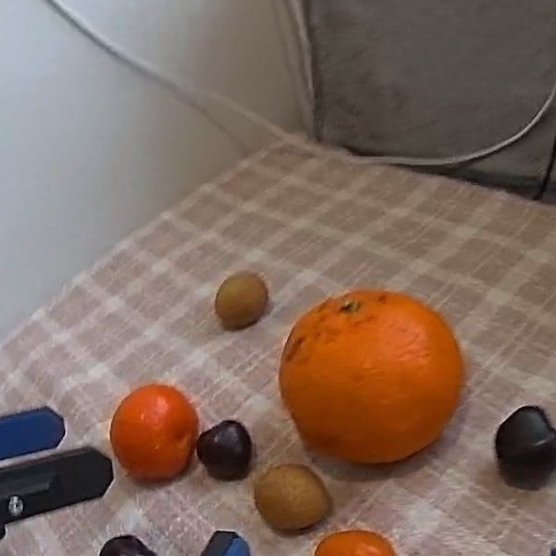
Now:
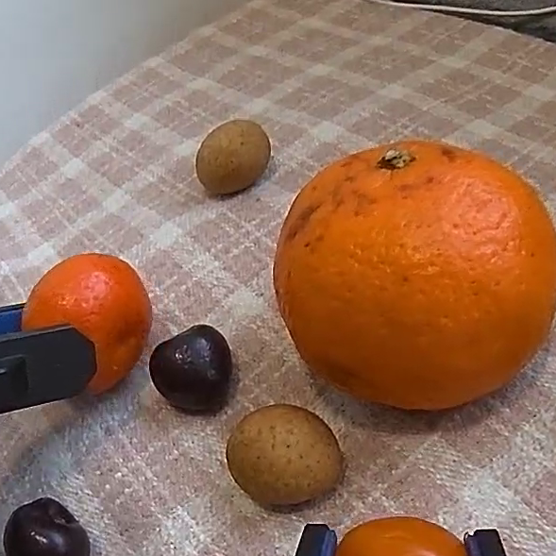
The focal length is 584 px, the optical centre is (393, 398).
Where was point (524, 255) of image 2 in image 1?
[430, 359]
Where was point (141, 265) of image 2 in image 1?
[181, 380]
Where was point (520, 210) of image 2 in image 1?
[427, 331]
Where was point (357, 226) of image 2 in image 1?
[328, 348]
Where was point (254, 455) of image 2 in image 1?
[271, 500]
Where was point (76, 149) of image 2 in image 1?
[113, 289]
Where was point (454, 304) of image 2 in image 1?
[388, 392]
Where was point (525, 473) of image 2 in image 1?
[449, 498]
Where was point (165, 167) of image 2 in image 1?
[189, 305]
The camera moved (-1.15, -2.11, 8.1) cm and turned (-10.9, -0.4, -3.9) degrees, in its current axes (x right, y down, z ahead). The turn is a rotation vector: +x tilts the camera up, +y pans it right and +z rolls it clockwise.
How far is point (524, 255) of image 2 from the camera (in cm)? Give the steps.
Match in image 1: (430, 359)
Lens distortion: too large to triangulate
Estimated depth: about 12.3 cm
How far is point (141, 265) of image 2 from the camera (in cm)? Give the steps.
Match in image 1: (181, 380)
Lens distortion: too large to triangulate
Estimated depth: about 19.2 cm
